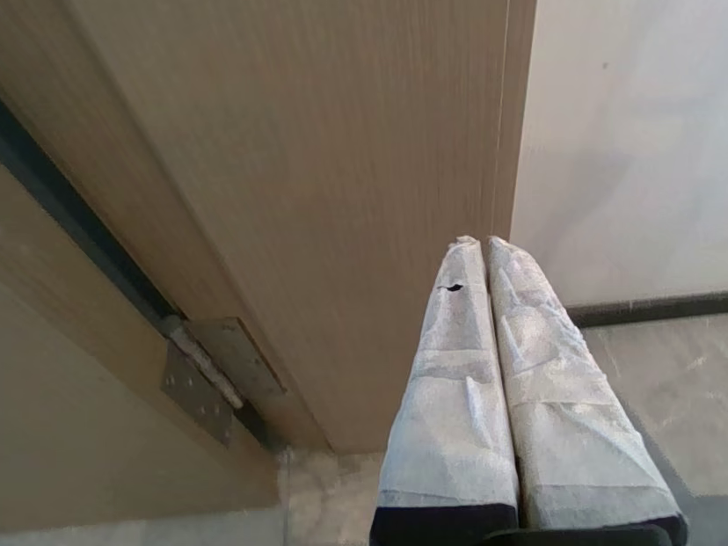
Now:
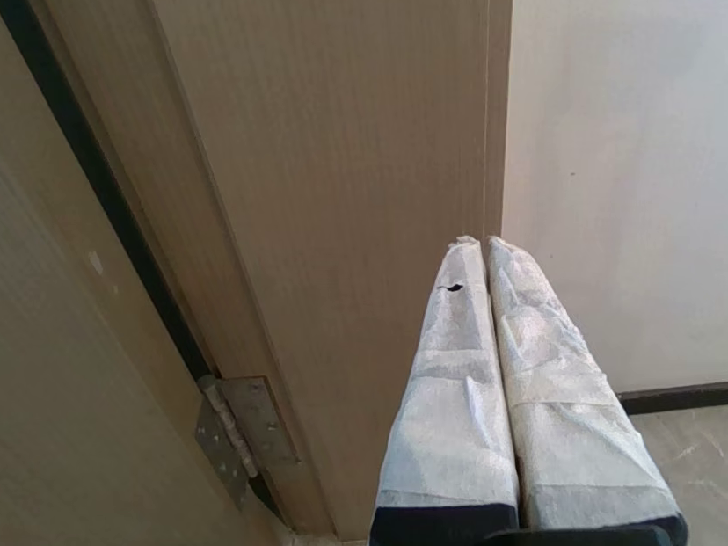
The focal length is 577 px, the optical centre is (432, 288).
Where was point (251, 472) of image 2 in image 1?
[235, 403]
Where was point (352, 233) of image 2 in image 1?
[326, 167]
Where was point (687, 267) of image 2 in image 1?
[725, 173]
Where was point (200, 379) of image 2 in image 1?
[162, 323]
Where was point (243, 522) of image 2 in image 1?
[229, 457]
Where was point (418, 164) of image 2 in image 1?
[410, 80]
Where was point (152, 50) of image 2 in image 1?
out of view
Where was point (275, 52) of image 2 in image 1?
out of view
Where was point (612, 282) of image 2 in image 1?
[637, 190]
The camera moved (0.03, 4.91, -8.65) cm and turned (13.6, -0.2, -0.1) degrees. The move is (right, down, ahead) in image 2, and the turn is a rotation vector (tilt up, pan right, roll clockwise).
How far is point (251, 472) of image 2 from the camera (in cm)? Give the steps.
In image 1: (235, 403)
Lens distortion: small
Corrected for the turn = (235, 403) rotated by (-13.6, 0.2, 0.1) degrees = (221, 555)
Shift in y = 555 - 472 = 83 px
Pixels from centre = 555 - 288 = 267 px
Depth = (focal length * move down - pixels from centre * move ahead) / shift = (577 * 4.91 - 267 * (-8.65)) / 83 = (2833.07 - (-2309.55)) / 83 = 5142.62 / 83 = 62.0 cm
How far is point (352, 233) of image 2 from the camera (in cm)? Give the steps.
In image 1: (326, 167)
Lens distortion: small
Corrected for the turn = (326, 167) rotated by (-13.6, 0.2, 0.1) degrees = (330, 306)
Shift in y = 306 - 233 = 73 px
Pixels from centre = 306 - 288 = 18 px
Depth = (focal length * move down - pixels from centre * move ahead) / shift = (577 * 4.91 - 18 * (-8.65)) / 73 = (2833.07 - (-155.7)) / 73 = 2988.77 / 73 = 40.9 cm
